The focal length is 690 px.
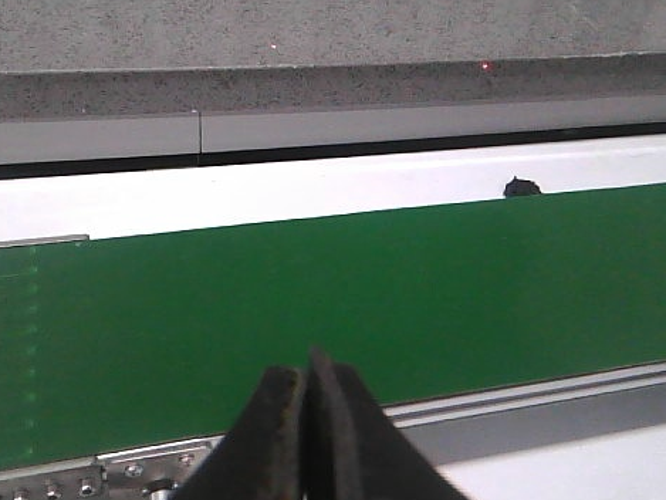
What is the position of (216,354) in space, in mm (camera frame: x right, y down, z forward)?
(-61, 55, 364)

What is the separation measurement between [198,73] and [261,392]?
0.464 metres

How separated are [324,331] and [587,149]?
405 millimetres

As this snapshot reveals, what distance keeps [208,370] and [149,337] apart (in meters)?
0.038

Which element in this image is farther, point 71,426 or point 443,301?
point 443,301

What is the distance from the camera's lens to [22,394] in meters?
0.333

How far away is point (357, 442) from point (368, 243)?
35.7 cm

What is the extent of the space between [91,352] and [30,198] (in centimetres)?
23.4

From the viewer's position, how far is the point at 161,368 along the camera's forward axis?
1.160 ft

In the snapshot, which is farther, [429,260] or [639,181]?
[639,181]

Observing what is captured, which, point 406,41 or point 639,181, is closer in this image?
point 406,41

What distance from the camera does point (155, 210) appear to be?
1.783 feet

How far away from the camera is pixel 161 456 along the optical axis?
1.056 ft

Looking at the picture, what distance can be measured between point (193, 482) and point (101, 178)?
528mm

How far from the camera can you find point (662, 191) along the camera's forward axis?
0.510 m

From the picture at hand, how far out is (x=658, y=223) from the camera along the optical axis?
1.578 feet

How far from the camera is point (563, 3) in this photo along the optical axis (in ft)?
2.241

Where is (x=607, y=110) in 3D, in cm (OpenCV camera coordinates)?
(26.4, -13.5, 68.9)

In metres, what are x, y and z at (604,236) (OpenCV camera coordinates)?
(0.178, -0.009, 0.467)

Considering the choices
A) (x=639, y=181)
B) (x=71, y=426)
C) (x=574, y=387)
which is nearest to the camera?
(x=71, y=426)

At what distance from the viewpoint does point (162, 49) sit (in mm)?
539

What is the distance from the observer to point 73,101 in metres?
0.521

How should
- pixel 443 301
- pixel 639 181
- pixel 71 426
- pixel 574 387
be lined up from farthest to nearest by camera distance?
pixel 639 181, pixel 443 301, pixel 574 387, pixel 71 426
